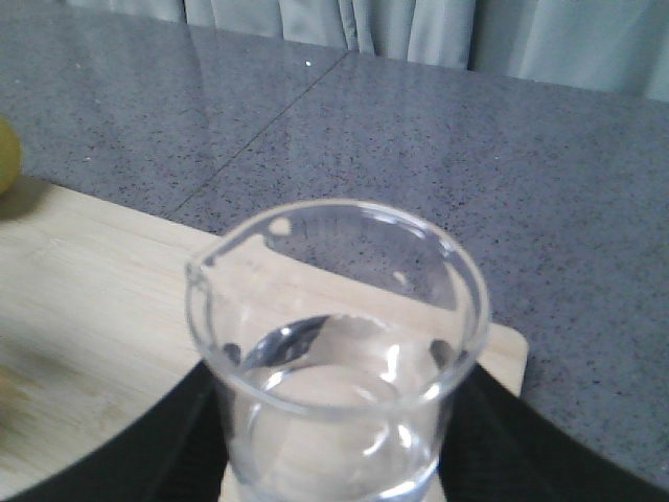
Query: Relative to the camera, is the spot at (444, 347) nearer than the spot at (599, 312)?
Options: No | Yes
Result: Yes
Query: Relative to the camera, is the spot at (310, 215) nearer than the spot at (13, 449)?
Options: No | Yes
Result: Yes
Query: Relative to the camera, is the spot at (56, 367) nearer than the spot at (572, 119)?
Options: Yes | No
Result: Yes
